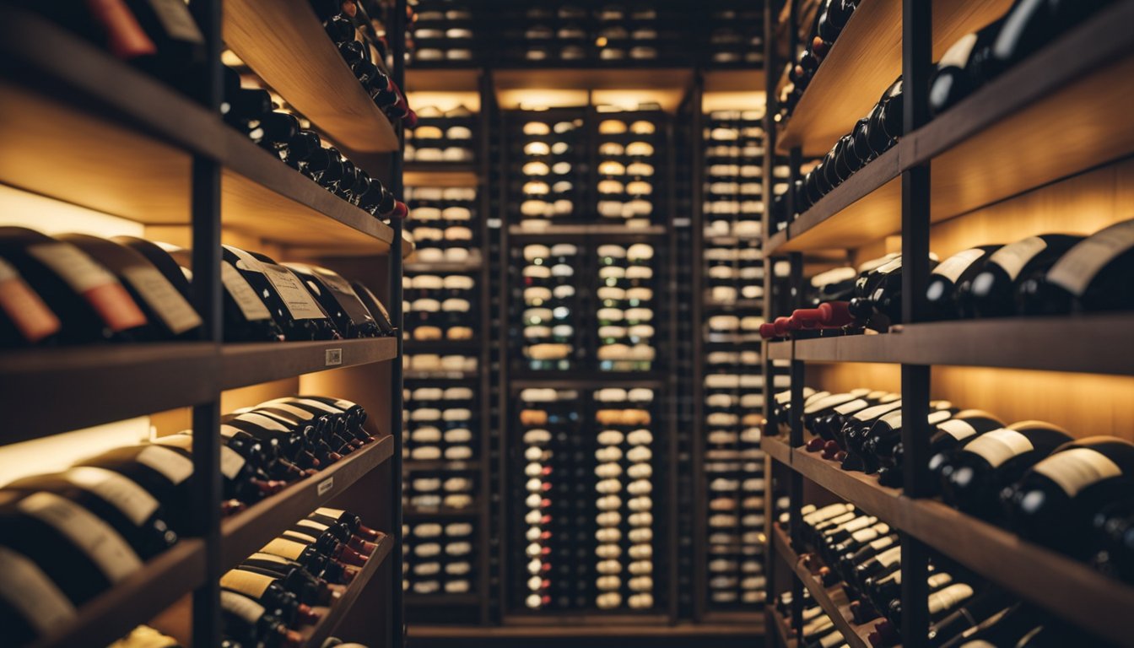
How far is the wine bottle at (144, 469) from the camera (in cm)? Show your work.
Edges: (84, 459), (192, 535)
Physical size ≈ 20.2 cm
Apparent size = √((192 − 84)² + (535 − 459)²) = 132 px
Focal length ≈ 650 px
Depth = focal length × physical size / apparent size = 650 × 20.2 / 132 = 99.5 cm
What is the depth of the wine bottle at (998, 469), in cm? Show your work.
Edges: (1043, 422), (957, 509)
Physical size ≈ 19.4 cm
Apparent size = √((1043 − 957)² + (509 − 422)²) = 122 px
Depth = focal length × physical size / apparent size = 650 × 19.4 / 122 = 103.4 cm
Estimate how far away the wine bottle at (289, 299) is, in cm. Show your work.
Edges: (223, 246), (340, 338)
Physical size ≈ 30.5 cm
Apparent size = √((340 − 223)² + (338 − 246)²) = 149 px
Depth = focal length × physical size / apparent size = 650 × 30.5 / 149 = 133.1 cm
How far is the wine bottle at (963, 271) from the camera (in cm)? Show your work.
Edges: (922, 318), (1000, 246)
Physical size ≈ 18.4 cm
Apparent size = √((1000 − 922)² + (318 − 246)²) = 106 px
Depth = focal length × physical size / apparent size = 650 × 18.4 / 106 = 112.8 cm
